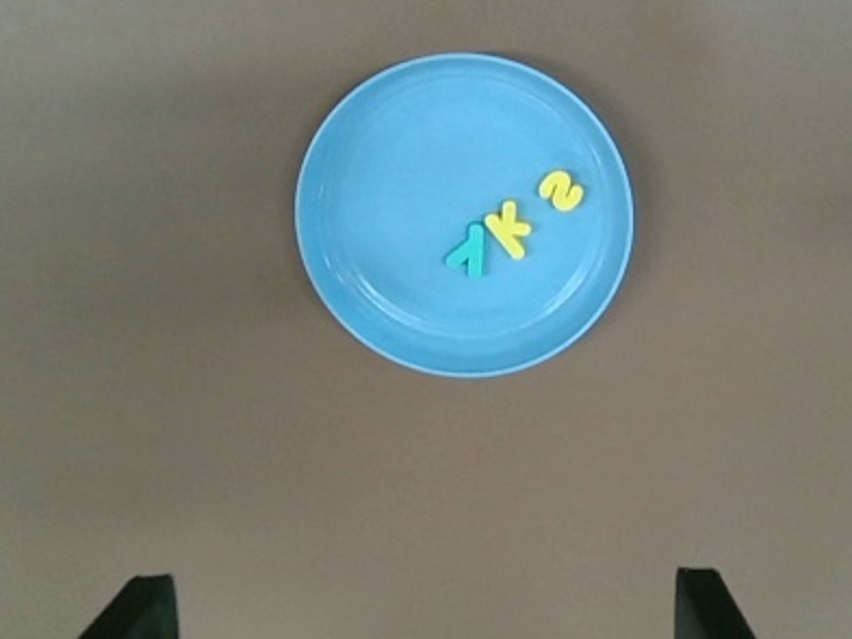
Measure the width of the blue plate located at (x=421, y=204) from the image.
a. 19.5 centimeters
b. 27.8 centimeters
a. 19.5 centimeters
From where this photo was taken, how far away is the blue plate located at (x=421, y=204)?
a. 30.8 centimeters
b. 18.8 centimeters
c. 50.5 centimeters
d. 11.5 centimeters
c. 50.5 centimeters
